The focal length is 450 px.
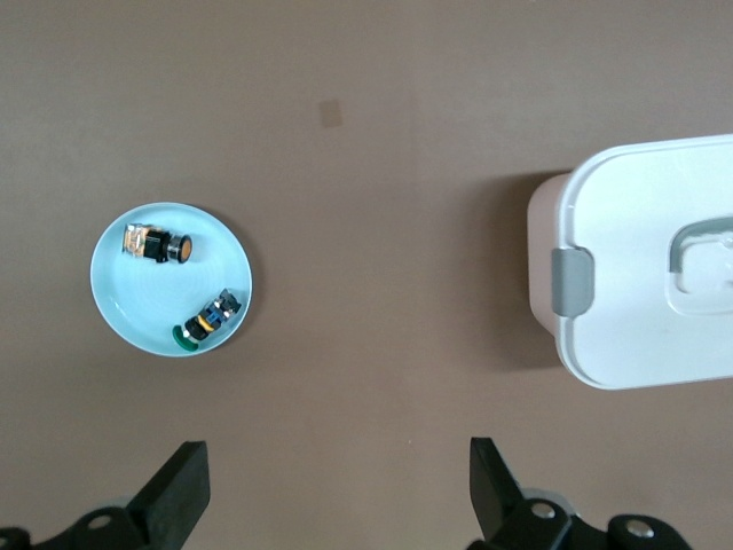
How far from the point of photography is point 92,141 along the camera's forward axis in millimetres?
503

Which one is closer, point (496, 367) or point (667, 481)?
point (496, 367)

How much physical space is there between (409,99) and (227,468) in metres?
0.525

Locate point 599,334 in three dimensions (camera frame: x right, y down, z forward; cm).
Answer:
(21.9, 5.2, 42.2)

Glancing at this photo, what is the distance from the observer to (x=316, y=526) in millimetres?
616

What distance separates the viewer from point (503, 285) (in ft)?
1.861

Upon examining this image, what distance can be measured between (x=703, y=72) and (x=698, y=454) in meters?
0.515

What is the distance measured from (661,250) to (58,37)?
66.0cm

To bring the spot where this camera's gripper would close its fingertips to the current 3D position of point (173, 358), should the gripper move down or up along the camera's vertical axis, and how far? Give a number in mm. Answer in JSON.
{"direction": "down", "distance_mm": 36}

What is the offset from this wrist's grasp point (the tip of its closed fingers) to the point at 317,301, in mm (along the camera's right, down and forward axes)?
(-55, -35, 391)

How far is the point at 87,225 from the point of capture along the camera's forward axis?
1.707 feet

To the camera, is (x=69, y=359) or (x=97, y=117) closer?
(x=97, y=117)

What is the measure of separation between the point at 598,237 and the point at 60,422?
2.179 feet

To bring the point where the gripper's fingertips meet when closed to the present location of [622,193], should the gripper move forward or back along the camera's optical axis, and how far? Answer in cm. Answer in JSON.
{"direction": "forward", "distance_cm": 23.5}

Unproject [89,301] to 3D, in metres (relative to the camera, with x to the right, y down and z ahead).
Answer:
(-0.342, 0.027, 0.537)

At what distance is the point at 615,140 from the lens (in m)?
0.541

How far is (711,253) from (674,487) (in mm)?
409

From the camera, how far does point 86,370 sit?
1.813 ft

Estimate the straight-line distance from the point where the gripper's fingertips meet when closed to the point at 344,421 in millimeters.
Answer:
443

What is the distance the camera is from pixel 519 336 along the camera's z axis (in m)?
0.582

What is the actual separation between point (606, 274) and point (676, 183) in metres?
0.102

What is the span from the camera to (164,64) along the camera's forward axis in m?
0.492

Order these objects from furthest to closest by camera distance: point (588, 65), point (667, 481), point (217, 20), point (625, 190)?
point (667, 481) → point (588, 65) → point (217, 20) → point (625, 190)

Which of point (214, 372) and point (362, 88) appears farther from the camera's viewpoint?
point (214, 372)

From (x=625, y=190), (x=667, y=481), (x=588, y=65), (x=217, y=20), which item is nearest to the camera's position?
(x=625, y=190)

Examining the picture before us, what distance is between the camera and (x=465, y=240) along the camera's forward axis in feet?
1.813

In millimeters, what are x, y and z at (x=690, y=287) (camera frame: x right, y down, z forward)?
(310, 7, 426)
